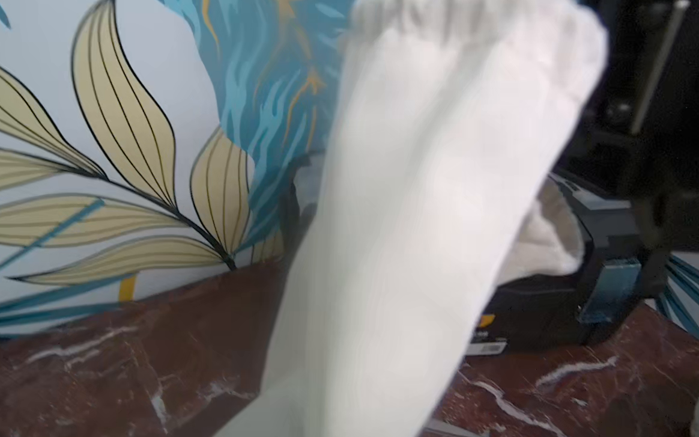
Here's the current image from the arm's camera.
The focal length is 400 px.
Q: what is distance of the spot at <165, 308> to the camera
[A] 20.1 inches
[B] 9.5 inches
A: A
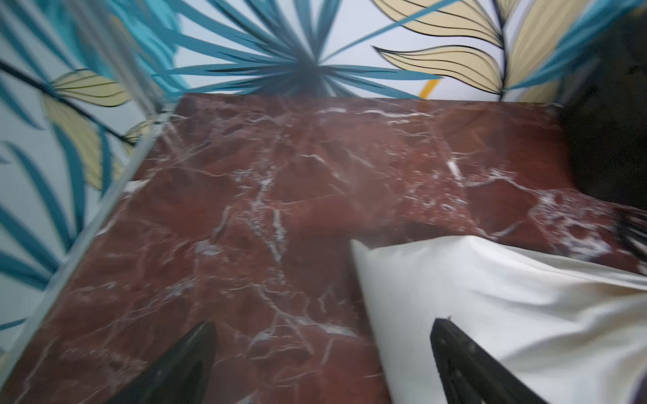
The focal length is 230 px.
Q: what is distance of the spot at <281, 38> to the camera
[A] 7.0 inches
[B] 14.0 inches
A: B
